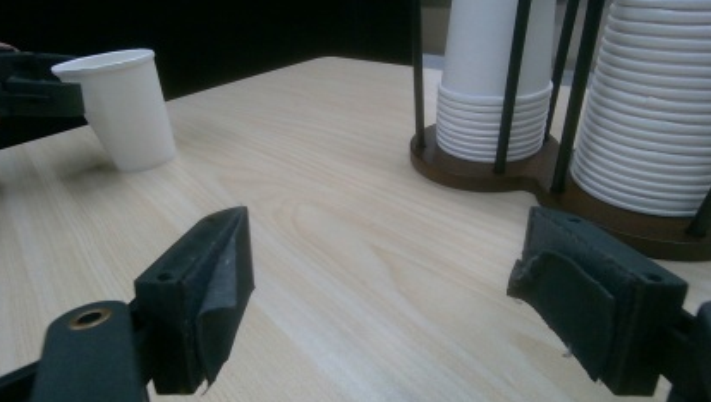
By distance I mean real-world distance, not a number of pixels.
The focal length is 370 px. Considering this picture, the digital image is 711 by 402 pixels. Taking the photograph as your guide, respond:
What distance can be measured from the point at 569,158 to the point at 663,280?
160mm

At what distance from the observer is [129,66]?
28.9cm

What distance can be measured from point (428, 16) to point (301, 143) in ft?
5.626

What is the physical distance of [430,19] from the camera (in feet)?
5.892

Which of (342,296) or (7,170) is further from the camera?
(7,170)

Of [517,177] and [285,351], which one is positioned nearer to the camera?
[285,351]

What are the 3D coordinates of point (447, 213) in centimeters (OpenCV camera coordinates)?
(5.6, 0.8, 22.9)

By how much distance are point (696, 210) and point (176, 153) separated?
15.01 inches

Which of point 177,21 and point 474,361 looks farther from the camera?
point 177,21

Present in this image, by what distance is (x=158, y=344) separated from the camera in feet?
0.212

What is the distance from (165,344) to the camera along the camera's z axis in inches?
2.54

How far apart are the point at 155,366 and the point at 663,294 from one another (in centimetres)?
8.9

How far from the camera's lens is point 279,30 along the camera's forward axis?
120.7cm

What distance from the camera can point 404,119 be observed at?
1.204ft

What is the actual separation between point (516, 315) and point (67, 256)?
10.30 inches

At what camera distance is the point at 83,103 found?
275 millimetres

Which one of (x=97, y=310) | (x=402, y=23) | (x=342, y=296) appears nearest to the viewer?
(x=97, y=310)

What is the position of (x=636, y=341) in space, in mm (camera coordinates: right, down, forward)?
(50, 25, 66)

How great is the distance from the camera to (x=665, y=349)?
0.066 m

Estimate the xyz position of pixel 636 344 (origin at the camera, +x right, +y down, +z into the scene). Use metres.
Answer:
(0.050, 0.026, 0.066)

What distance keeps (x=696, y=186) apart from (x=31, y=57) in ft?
1.583

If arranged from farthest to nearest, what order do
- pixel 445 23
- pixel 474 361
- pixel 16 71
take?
1. pixel 445 23
2. pixel 16 71
3. pixel 474 361

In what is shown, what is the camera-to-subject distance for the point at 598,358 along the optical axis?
71 mm
